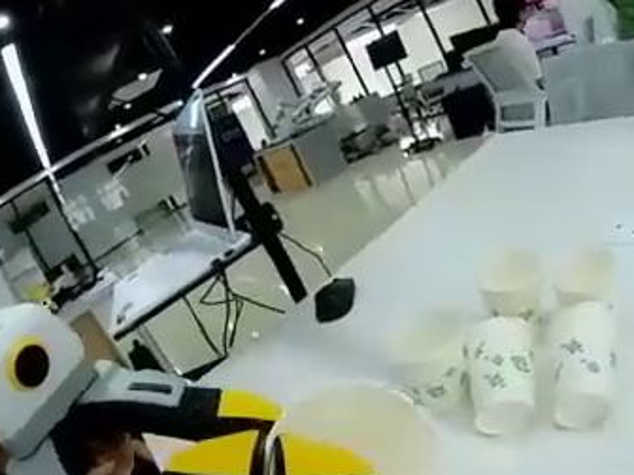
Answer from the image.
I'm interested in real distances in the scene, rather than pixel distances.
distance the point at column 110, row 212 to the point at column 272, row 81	322 centimeters
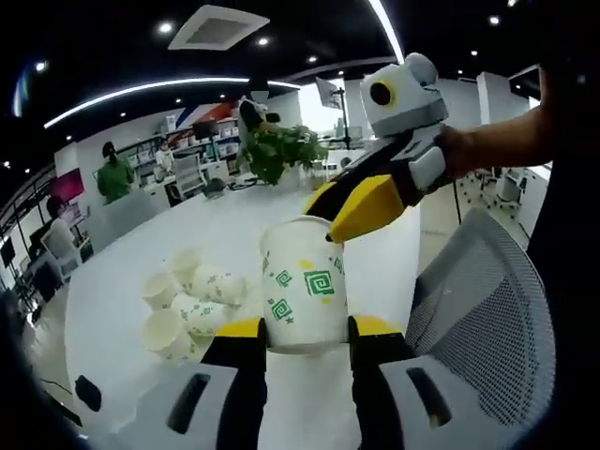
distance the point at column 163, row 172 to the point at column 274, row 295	426 centimeters
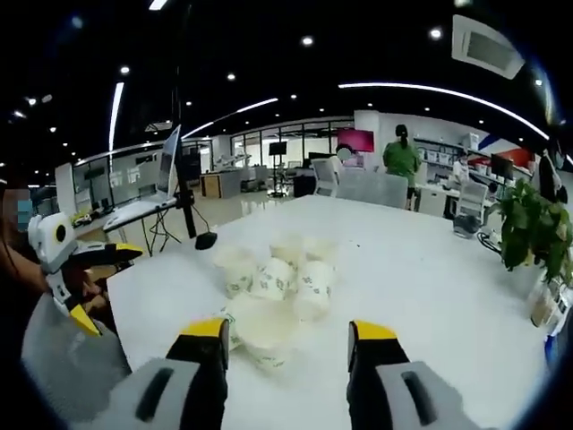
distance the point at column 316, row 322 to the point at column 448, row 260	47 centimeters
